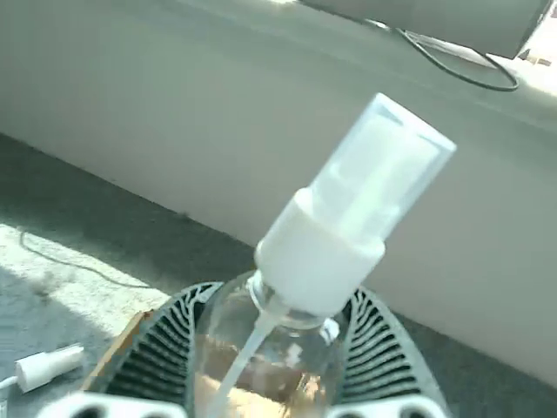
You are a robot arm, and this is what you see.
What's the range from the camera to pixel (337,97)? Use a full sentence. Seen from the camera, pixel (337,97) lies at a depth of 14.4 inches.
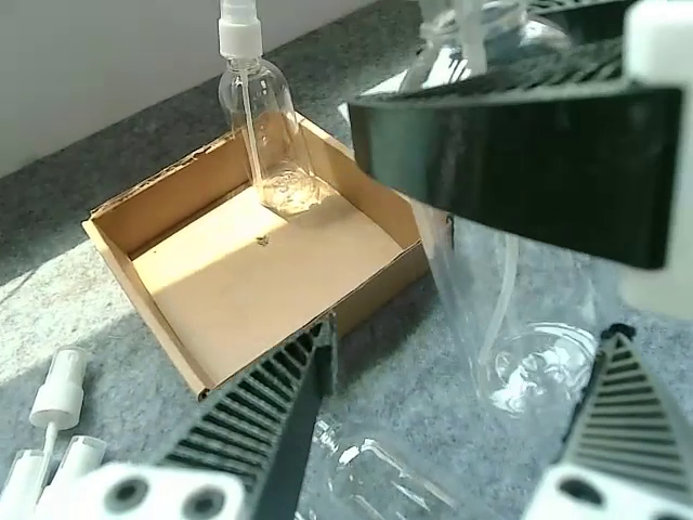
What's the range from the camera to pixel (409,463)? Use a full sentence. Seen from the camera, pixel (409,463) lies at a depth of 9.1 inches.
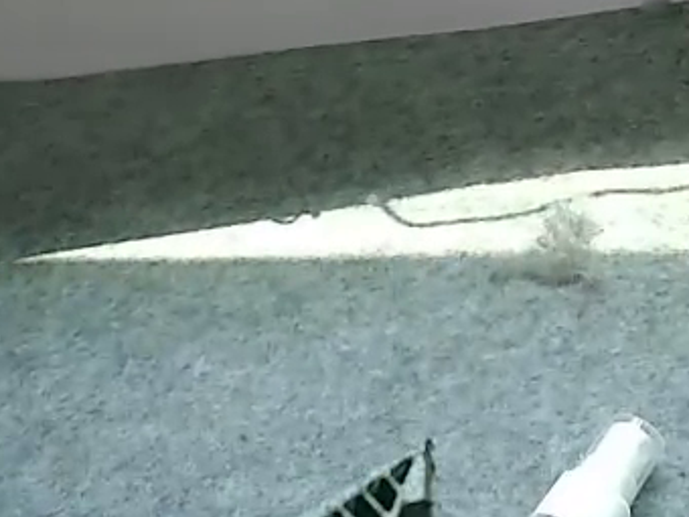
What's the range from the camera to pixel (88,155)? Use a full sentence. Seen from the camera, pixel (88,155) lies at a depth of 18.8 inches.
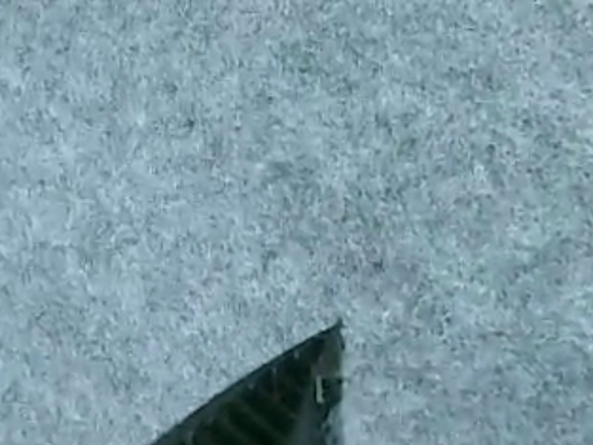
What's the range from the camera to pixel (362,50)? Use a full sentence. Seen from the camera, pixel (362,50) lies at a depth of 7.5 inches.
